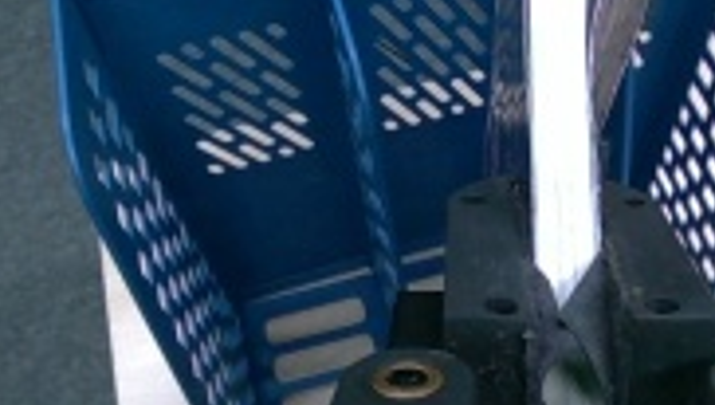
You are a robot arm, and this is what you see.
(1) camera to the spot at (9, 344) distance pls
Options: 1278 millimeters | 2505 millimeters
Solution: 1278 millimeters
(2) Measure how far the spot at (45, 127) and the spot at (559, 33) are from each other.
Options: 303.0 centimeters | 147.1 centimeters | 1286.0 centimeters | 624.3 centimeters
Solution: 147.1 centimeters
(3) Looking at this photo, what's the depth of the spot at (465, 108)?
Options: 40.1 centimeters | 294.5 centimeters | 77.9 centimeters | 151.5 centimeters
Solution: 40.1 centimeters
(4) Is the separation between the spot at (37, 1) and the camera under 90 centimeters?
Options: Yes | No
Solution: No
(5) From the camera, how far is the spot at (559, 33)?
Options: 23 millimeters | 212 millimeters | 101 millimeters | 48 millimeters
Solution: 101 millimeters
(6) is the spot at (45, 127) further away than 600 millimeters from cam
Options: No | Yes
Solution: Yes
